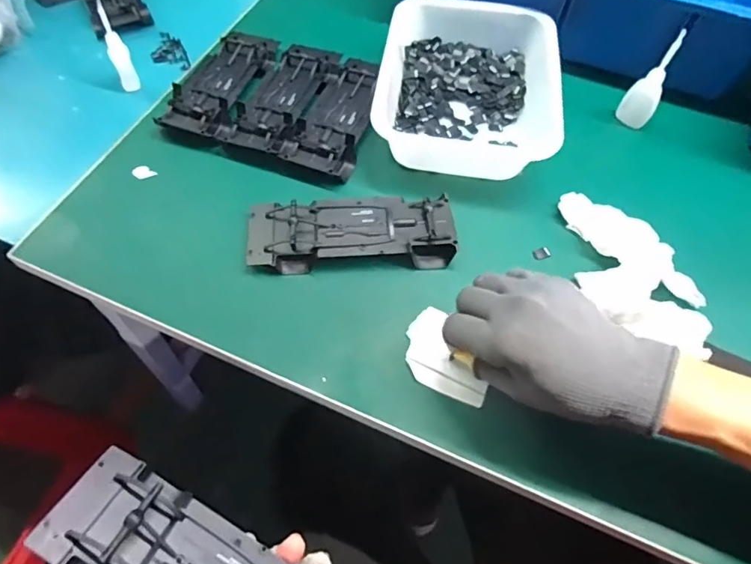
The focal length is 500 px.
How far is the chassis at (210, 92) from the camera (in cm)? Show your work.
Edges: (248, 34), (184, 131)
Actual size ~ 14.0 cm
Size in pixels = sqrt((248 - 184)**2 + (131 - 34)**2) = 116 px
Distance from the camera = focal length * actual size / size in pixels = 500 * 14.0 / 116 = 60.3 cm
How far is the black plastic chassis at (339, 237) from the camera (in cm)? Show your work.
Edges: (246, 240), (456, 232)
Actual size ~ 20.4 cm
Size in pixels = sqrt((456 - 246)**2 + (240 - 232)**2) = 210 px
Distance from the camera = focal length * actual size / size in pixels = 500 * 20.4 / 210 = 48.6 cm
